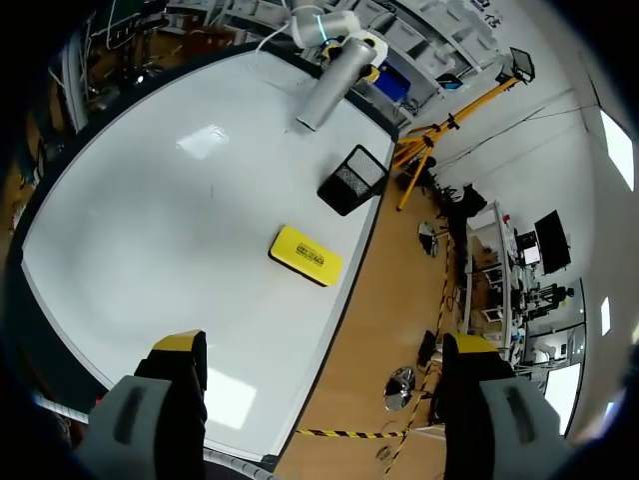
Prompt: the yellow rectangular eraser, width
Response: The yellow rectangular eraser: about 5.1 cm.

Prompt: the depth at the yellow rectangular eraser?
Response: Somewhere near 30.0 cm.

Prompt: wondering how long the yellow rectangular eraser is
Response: Roughly 10.9 cm.

